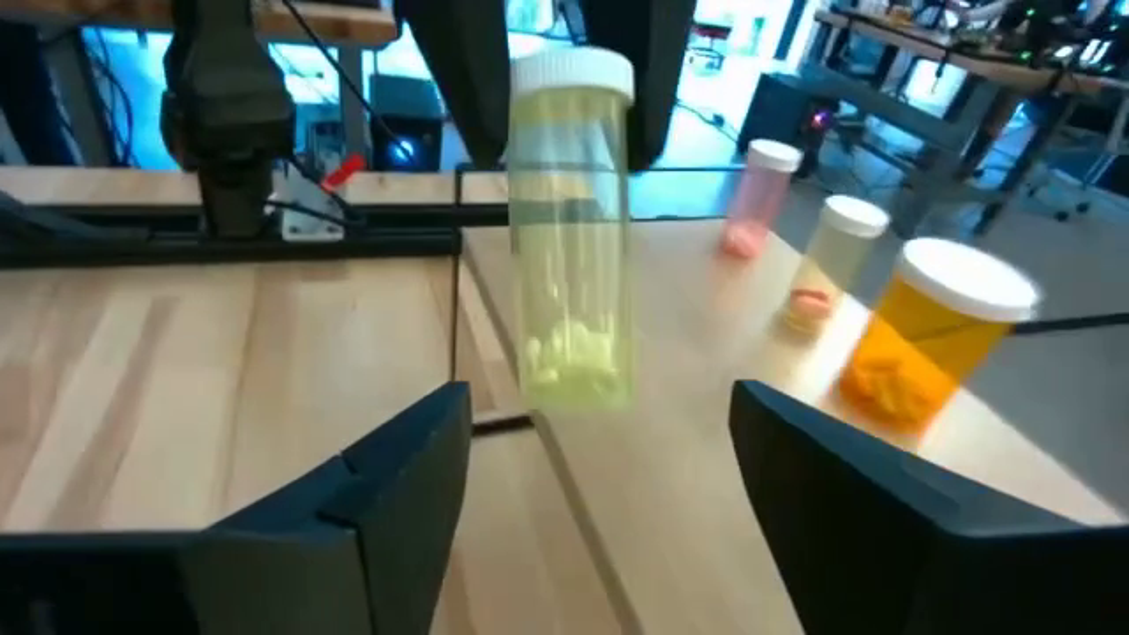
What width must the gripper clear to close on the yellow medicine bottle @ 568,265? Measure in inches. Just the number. 0.8
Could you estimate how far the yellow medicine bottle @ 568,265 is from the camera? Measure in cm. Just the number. 9.3
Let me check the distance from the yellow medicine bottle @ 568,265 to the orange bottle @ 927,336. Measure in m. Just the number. 0.176
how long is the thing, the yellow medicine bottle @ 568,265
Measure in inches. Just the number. 2.3
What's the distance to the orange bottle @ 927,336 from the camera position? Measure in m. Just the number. 0.207
